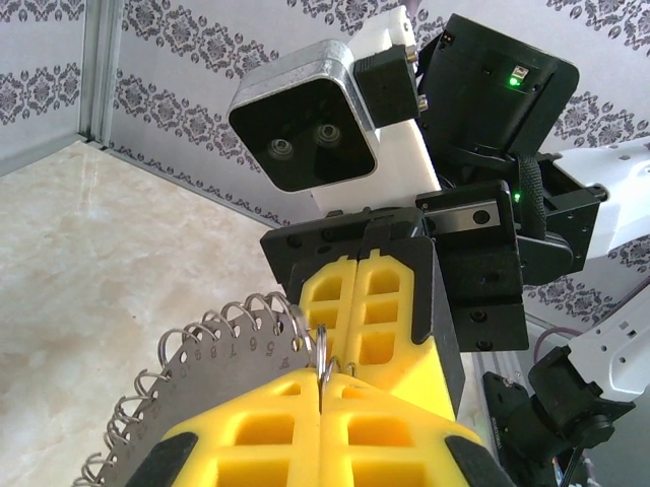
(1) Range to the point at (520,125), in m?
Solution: 0.193 m
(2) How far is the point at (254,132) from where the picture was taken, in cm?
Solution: 13.9 cm
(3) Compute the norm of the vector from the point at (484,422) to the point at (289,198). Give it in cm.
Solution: 47.0 cm
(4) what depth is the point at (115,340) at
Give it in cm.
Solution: 40.2 cm
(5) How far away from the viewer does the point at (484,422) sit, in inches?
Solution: 20.1 in
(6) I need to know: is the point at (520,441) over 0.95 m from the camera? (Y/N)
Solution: N
